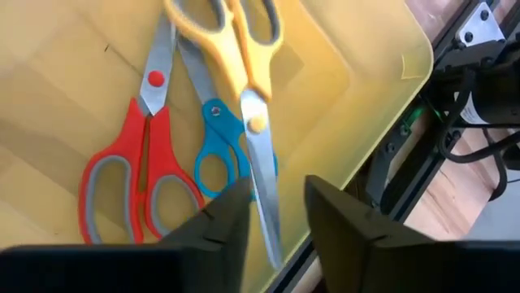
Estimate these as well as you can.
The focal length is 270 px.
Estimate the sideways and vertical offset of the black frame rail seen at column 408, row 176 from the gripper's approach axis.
13.0 centimetres to the right, then 5.9 centimetres down
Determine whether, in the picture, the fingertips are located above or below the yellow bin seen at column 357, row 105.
below
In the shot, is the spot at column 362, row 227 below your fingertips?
yes
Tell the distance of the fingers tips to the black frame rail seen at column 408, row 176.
18.9 centimetres
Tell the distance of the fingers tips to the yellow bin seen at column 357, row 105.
14.6 centimetres
